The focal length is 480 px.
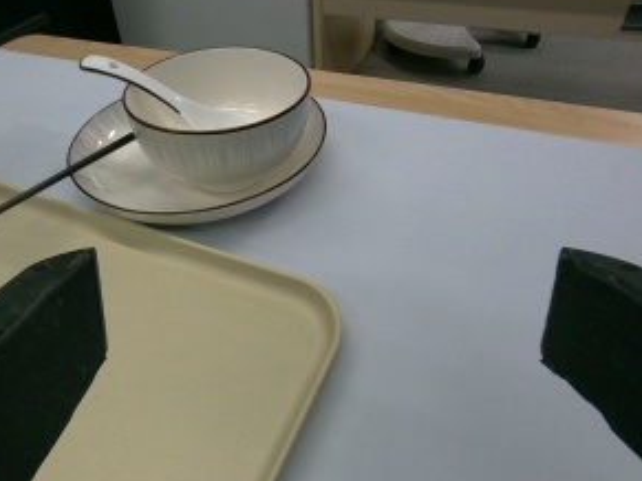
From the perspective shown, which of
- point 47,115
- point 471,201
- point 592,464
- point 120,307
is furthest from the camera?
point 47,115

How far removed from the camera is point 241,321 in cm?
24.4

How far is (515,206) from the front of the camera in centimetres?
31.0

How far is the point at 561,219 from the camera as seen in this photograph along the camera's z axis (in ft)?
0.984

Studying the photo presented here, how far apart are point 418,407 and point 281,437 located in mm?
61

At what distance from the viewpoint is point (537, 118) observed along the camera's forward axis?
428 mm

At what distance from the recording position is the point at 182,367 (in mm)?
225

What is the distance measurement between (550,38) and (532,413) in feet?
6.848

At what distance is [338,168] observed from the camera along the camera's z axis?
0.344m

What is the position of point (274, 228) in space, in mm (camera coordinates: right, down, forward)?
(-29, -8, 298)

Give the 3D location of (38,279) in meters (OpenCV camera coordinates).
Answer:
(-0.044, 0.006, 0.070)

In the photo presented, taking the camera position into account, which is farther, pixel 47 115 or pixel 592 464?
pixel 47 115

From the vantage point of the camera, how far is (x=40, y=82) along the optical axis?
47.1cm

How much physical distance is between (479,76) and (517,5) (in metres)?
0.519

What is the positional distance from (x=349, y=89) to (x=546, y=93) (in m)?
1.381

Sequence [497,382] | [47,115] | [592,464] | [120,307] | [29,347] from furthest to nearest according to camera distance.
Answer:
[47,115], [120,307], [497,382], [592,464], [29,347]

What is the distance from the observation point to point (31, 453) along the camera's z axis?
0.065 m

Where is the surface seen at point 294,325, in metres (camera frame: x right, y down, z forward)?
(-0.014, 0.043, 0.241)

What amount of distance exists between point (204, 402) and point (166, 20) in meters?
1.604

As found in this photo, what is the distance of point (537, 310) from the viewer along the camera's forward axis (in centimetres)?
25.0

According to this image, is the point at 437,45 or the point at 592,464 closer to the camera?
the point at 592,464

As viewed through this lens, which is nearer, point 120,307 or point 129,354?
point 129,354

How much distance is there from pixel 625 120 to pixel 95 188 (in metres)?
0.423
